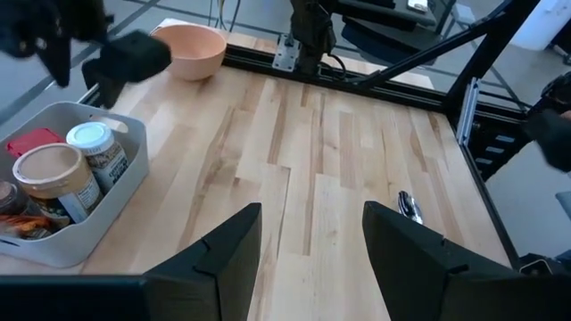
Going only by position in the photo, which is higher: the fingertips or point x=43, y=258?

The fingertips

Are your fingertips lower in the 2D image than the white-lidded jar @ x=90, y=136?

Yes

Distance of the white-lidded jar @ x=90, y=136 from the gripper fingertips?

Approximately 0.326 m

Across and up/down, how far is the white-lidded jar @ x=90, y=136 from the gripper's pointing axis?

0.237 m to the left and 0.028 m down

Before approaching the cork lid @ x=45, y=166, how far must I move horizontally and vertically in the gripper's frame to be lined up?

0.256 m to the left and 0.046 m down

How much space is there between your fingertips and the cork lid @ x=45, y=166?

Approximately 0.313 m

